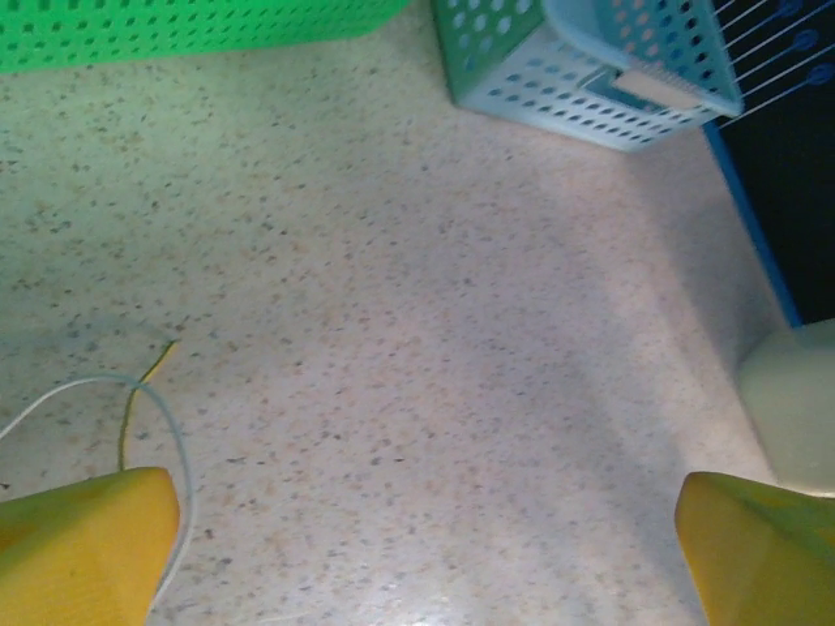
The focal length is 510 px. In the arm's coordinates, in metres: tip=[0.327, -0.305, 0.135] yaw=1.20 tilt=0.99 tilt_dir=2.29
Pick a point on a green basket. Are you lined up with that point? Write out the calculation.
Green basket: at (45, 33)
Where the gripper would land if it went straight down: (236, 497)
Error right in the image ≈ -0.088 m
Error up in the image ≈ 0.133 m
Image right, in the arm's axes = (cos(yaw), sin(yaw)) = (cos(1.20), sin(1.20)) = (0.362, 0.932)
Image up, in the arm's axes = (-sin(yaw), cos(yaw)) = (-0.932, 0.362)
Move = error right · image right + error up · image up = -0.088 · (0.362, 0.932) + 0.133 · (-0.932, 0.362) = (-0.156, -0.034) m
New position = tip + move = (0.327, -0.305) + (-0.156, -0.034) = (0.171, -0.339) m
Length of the move = √((-0.156)² + (-0.034)²) = 0.160 m
Lined up (within 0.02 m)? 0.160 ≥ 0.02, so no
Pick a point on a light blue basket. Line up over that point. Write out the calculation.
Light blue basket: at (619, 74)
Where the gripper would land if it went straight down: (236, 497)
Error right in the image ≈ 0.153 m
Error up in the image ≈ 0.221 m
Image right, in the arm's axes = (cos(yaw), sin(yaw)) = (cos(1.20), sin(1.20)) = (0.362, 0.932)
Image up, in the arm's axes = (-sin(yaw), cos(yaw)) = (-0.932, 0.362)
Move = error right · image right + error up · image up = 0.153 · (0.362, 0.932) + 0.221 · (-0.932, 0.362) = (-0.151, 0.223) m
New position = tip + move = (0.327, -0.305) + (-0.151, 0.223) = (0.176, -0.082) m
Length of the move = √((-0.151)² + 0.223²) = 0.269 m
Lined up to begin with (within 0.02 m)? 0.269 ≥ 0.02, so no
